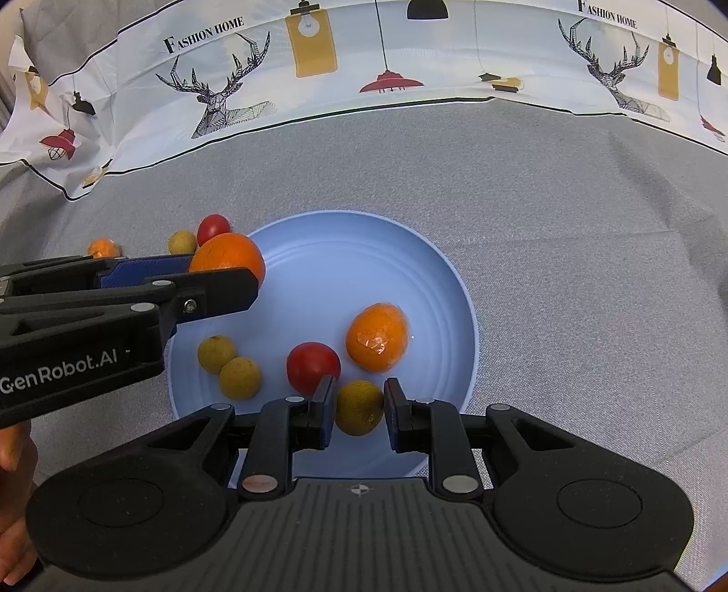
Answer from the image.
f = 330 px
point (230, 110) z-depth: 0.407 m
point (525, 186) z-depth: 0.266 m
point (260, 88) z-depth: 0.411 m
point (93, 368) z-depth: 0.065 m
point (442, 461) z-depth: 0.063 m
point (140, 394) z-depth: 0.223 m
point (243, 46) depth value: 0.376 m
